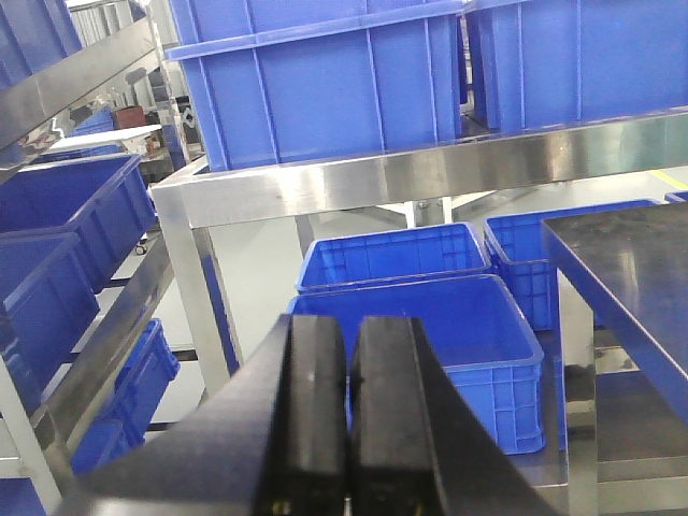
Identify the one closer to the camera: the spot at pixel x=502, y=23 or the spot at pixel x=25, y=157.
a. the spot at pixel x=25, y=157
b. the spot at pixel x=502, y=23
Answer: b. the spot at pixel x=502, y=23
The spot at pixel x=157, y=44 from the spot at pixel x=25, y=157, distance?
a. 101 cm
b. 370 cm
c. 194 cm
d. 53 cm
Answer: d. 53 cm
How much distance separates the camera from the spot at pixel x=426, y=195?
a. 62 cm
b. 107 cm
Answer: a. 62 cm
Less than 200 cm between the lens and the spot at pixel x=512, y=425?
a. No
b. Yes
Answer: b. Yes
How far back from the lens is the spot at pixel x=157, y=44?
a. 59 cm
b. 122 cm
Answer: b. 122 cm
